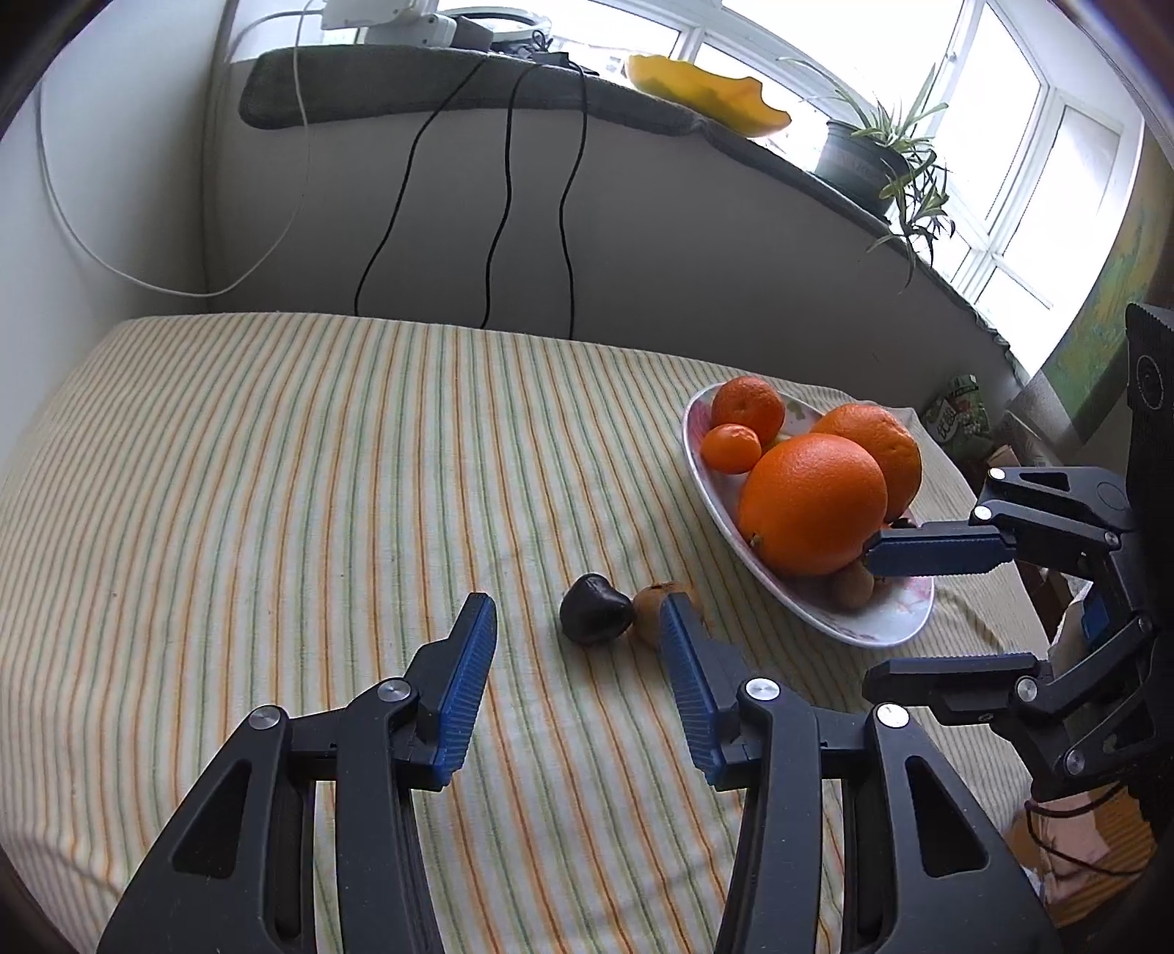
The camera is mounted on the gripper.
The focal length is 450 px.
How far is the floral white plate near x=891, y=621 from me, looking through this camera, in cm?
18 centimeters.
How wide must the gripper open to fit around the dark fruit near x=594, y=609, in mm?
24 millimeters.
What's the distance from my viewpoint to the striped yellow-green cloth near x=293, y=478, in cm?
17 centimeters.
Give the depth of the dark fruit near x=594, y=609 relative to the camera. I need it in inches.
6 inches.
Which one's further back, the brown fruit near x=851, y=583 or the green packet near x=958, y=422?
The green packet.
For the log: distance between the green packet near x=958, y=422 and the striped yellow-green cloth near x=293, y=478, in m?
1.02 meters.
